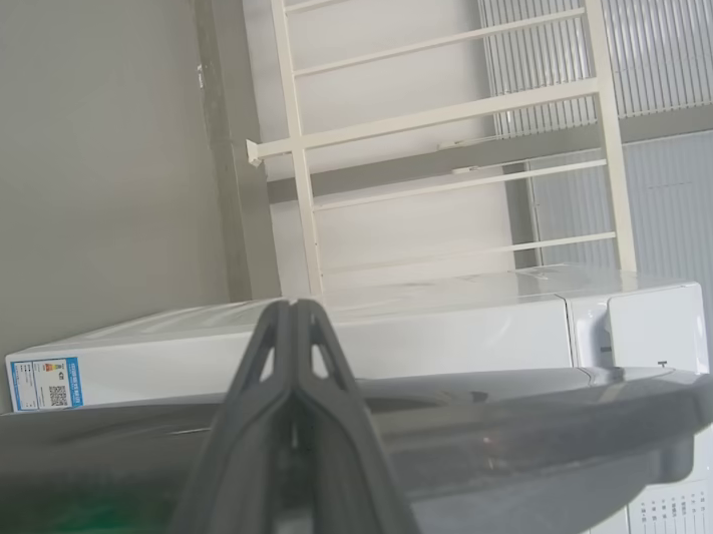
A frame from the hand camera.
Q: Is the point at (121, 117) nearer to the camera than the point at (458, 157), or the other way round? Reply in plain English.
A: Of the point at (458, 157) and the point at (121, 117), the one in front from the camera's view is the point at (121, 117).
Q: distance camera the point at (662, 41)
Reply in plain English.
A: The camera depth at the point at (662, 41) is 1.18 metres.
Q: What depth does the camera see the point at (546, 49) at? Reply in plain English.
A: The depth of the point at (546, 49) is 1.14 metres.
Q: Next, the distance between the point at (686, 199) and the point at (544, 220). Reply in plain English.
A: The segment joining the point at (686, 199) and the point at (544, 220) has a length of 0.33 metres.
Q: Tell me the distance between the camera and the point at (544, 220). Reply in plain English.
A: The range from the camera to the point at (544, 220) is 1.23 metres.
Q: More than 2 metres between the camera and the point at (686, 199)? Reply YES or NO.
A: NO.
